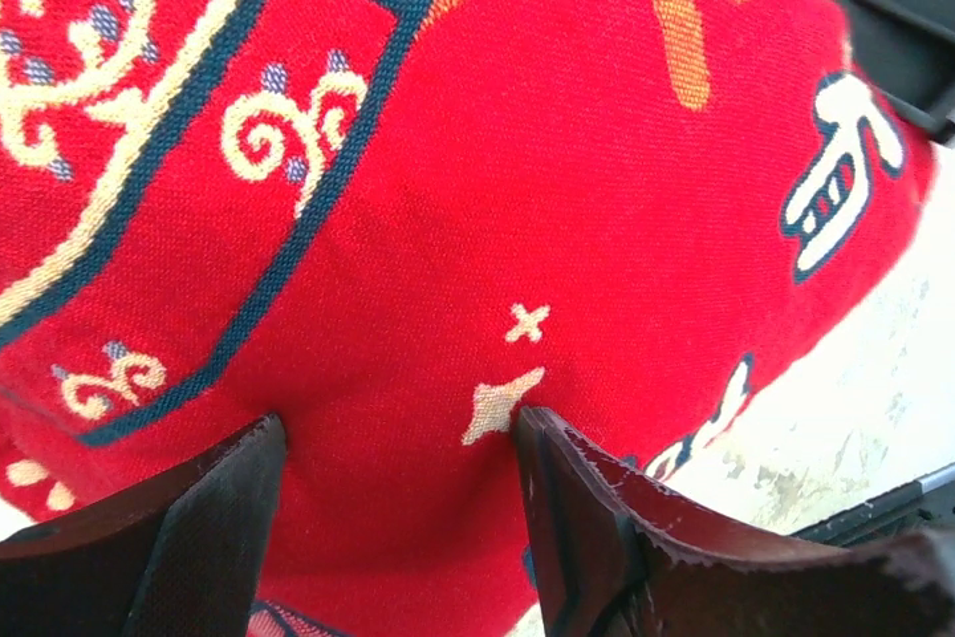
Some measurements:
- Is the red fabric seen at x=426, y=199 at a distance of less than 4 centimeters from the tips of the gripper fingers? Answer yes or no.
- No
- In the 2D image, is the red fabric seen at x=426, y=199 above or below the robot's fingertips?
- Above
